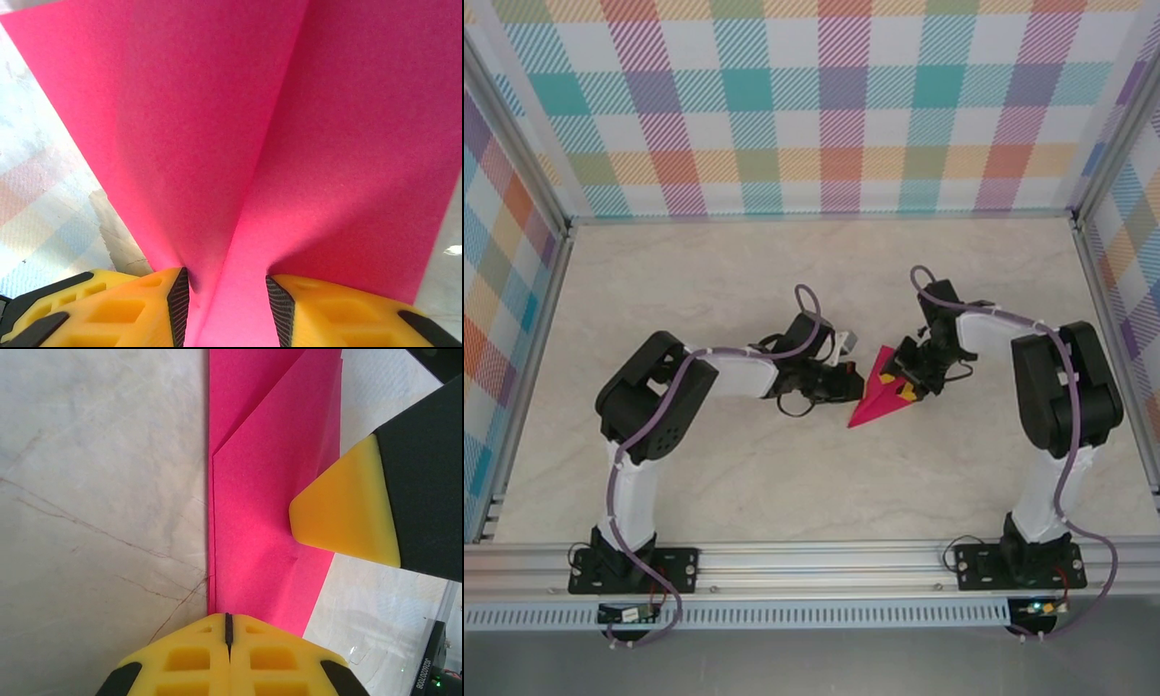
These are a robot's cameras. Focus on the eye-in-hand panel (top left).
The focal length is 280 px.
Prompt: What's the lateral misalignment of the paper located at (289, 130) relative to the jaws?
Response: 0.010 m right

